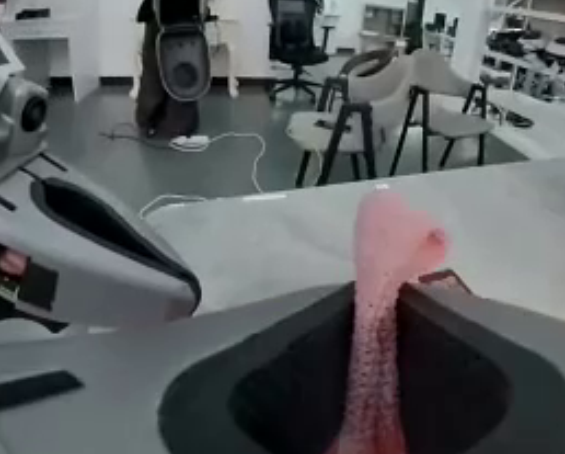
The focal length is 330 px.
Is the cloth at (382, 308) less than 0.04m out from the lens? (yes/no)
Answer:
No
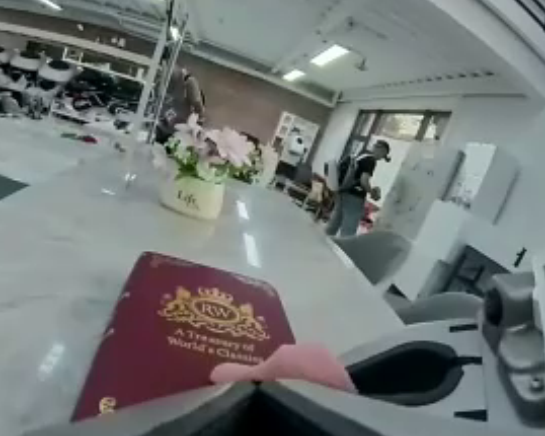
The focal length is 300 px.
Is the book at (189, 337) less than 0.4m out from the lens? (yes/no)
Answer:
Yes
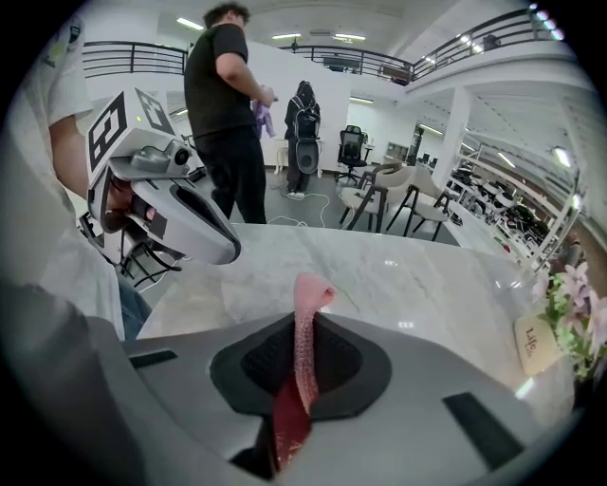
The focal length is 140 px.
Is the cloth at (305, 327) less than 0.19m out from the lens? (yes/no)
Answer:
Yes
